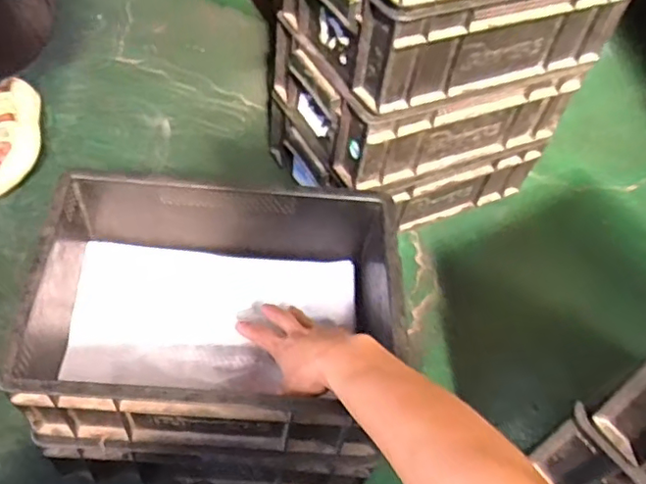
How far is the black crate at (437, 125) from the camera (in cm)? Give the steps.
Endpoints: (274, 93), (556, 129)
Real size ≈ 38.5 cm
Size in the image = sqrt((556 - 274)^2 + (129 - 93)^2) = 284 px
Focal length ≈ 600 px
Distance = focal length * real size / size in the image = 600 * 38.5 / 284 = 81.3 cm
